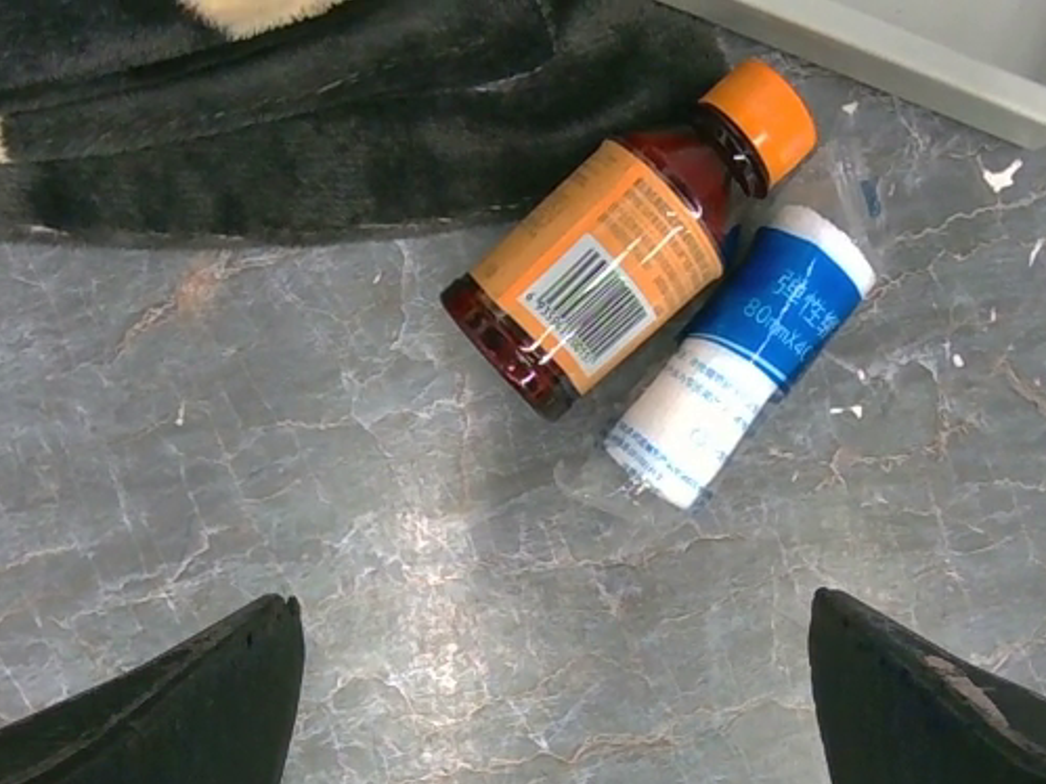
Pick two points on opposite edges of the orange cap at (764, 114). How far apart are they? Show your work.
Physical span ≈ 2.7 cm
Edges: (728, 73), (802, 158)
Span in pixels = sqrt((802 - 728)^2 + (158 - 73)^2) = 113 px
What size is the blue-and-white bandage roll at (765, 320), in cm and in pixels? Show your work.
Physical span ≈ 7.9 cm
Edges: (638, 478), (839, 230)
Span in pixels = sqrt((839 - 638)^2 + (478 - 230)^2) = 319 px
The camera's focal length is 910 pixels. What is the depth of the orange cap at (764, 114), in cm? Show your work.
Distance from the camera = focal length * physical span / span in pixels = 910 * 2.7 / 113 = 21.7 cm
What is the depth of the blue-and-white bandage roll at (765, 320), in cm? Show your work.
Distance from the camera = focal length * physical span / span in pixels = 910 * 7.9 / 319 = 22.5 cm
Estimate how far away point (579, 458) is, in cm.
26.3
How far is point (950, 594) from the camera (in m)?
0.26
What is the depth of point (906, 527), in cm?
26.1
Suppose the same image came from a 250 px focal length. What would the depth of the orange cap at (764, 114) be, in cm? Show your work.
Distance from the camera = focal length * physical span / span in pixels = 250 * 2.7 / 113 = 6.0 cm
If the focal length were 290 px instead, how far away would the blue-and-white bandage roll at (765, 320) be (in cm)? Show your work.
Distance from the camera = focal length * physical span / span in pixels = 290 * 7.9 / 319 = 7.2 cm
